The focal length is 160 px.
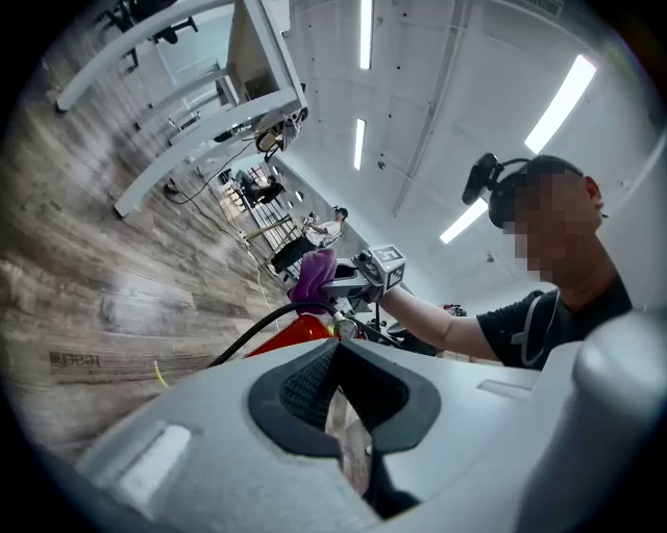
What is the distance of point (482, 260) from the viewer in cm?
245.5

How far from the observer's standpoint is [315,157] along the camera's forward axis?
5137 mm

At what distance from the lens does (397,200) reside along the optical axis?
12.380 feet

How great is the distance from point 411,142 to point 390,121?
667mm

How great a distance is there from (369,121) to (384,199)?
2.057 metres

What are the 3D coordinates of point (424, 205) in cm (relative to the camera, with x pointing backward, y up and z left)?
(-315.6, 127.3, -199.8)

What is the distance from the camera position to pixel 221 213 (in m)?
1.562

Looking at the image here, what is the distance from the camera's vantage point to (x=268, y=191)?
3407mm

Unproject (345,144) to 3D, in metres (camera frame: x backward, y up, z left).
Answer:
(-3.871, 3.361, -0.288)

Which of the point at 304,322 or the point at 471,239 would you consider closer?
the point at 304,322

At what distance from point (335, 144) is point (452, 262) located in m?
4.689

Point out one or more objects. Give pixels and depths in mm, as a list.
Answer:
- extinguisher [296, 336]: 220 mm

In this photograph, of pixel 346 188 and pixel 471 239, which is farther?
pixel 346 188

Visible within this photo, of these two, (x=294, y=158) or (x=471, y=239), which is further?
(x=294, y=158)

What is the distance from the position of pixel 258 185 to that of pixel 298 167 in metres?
2.752

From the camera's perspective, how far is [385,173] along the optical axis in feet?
11.507

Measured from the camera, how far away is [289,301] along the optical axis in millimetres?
2075

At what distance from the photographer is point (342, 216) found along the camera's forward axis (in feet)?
8.348
